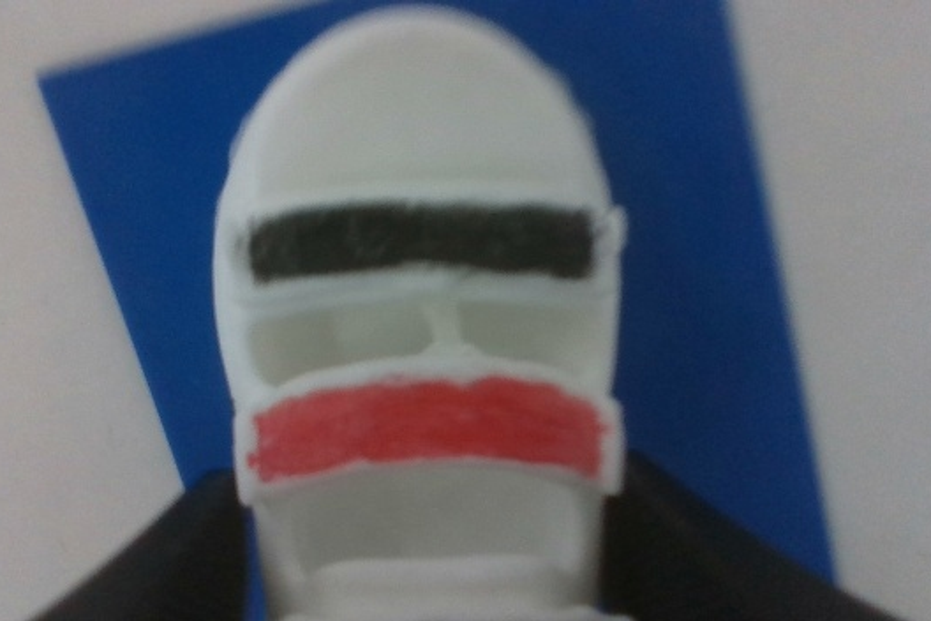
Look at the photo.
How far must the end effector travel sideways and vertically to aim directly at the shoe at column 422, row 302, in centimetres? 0.2 cm to the left and 3.8 cm up
